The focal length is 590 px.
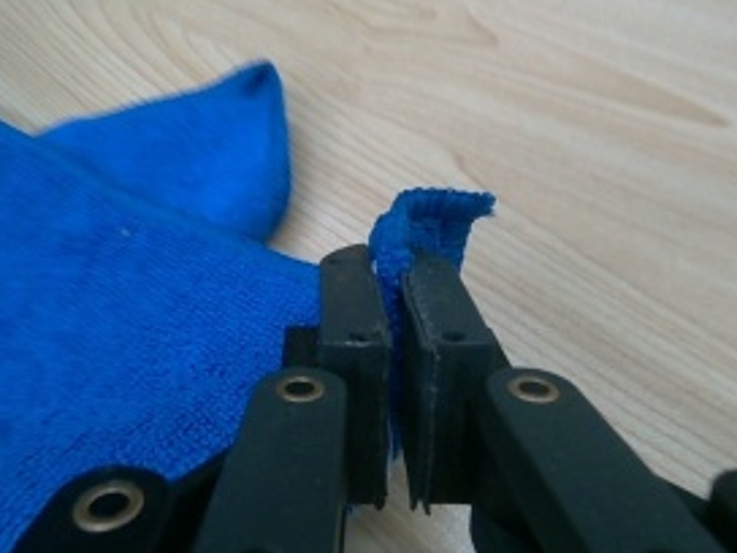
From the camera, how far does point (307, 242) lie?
6.27 inches

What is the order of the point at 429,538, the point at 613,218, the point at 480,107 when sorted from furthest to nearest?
the point at 480,107, the point at 613,218, the point at 429,538

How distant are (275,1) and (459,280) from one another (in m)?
0.171

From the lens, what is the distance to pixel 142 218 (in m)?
0.149

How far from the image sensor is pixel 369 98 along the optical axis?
0.611 feet

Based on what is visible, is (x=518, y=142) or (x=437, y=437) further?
(x=518, y=142)

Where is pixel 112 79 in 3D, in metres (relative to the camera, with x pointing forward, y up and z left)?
(0.203, 0.070, 0.092)

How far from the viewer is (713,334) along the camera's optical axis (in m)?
0.138

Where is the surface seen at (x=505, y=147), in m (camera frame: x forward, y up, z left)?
(0.171, 0.037, -0.039)

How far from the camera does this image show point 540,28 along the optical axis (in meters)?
0.197

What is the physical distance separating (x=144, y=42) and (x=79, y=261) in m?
0.109

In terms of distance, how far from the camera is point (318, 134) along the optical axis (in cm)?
18.0

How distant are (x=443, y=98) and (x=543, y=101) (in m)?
0.030

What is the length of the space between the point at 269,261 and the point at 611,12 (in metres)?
0.149

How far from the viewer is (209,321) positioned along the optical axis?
4.81 inches

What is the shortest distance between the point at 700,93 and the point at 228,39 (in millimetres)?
155

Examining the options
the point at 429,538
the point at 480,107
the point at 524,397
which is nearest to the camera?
the point at 524,397

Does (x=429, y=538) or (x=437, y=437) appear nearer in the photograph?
(x=437, y=437)

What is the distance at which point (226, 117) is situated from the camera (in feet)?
0.559

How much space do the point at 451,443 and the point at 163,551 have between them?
3.9cm

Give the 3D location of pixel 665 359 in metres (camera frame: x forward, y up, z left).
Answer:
(0.136, -0.018, -0.066)

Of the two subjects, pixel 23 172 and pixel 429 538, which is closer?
pixel 429 538

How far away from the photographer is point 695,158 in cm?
16.4
